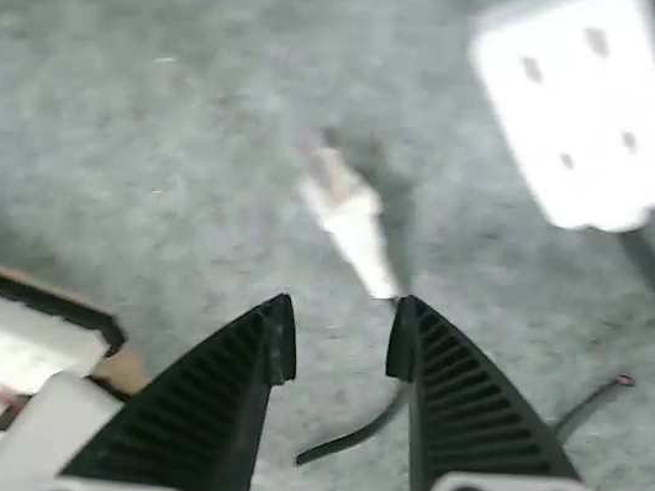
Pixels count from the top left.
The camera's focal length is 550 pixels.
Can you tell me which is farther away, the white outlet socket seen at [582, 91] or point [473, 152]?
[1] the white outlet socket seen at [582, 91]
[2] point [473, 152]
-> [2] point [473, 152]
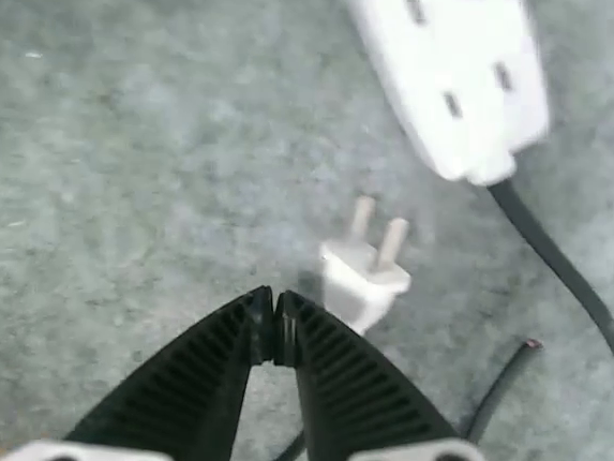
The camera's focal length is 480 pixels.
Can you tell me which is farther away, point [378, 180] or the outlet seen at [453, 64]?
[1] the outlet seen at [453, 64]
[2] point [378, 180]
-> [2] point [378, 180]
